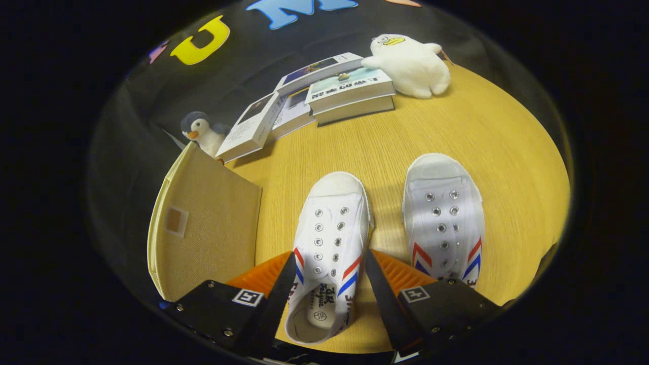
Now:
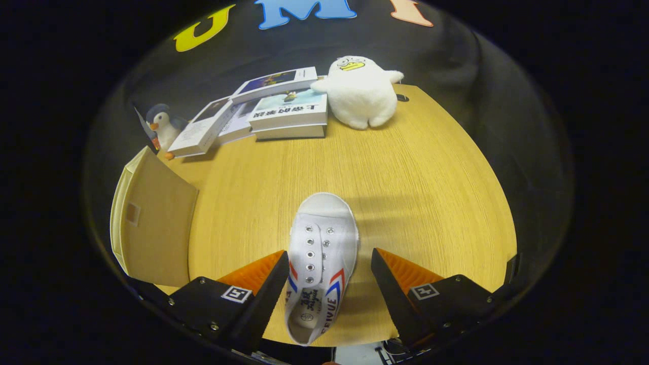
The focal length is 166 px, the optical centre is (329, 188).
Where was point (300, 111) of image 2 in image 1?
[364, 83]
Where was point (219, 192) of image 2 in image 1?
[288, 184]
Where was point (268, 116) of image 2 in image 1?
[330, 93]
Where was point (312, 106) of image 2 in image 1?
[374, 78]
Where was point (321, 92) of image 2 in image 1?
[374, 68]
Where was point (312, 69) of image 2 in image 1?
[349, 53]
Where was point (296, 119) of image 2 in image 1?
[362, 92]
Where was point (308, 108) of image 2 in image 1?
[370, 80]
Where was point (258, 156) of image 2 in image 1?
[326, 139]
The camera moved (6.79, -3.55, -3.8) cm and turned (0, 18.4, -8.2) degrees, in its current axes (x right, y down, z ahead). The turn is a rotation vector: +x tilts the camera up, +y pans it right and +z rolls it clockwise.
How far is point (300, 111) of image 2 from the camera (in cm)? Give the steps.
Same point in image 1: (364, 83)
Lens distortion: too large to triangulate
Estimated depth ~ 28.1 cm
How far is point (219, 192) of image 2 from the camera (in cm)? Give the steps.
Same point in image 1: (288, 184)
Lens distortion: too large to triangulate
Estimated depth ~ 29.5 cm
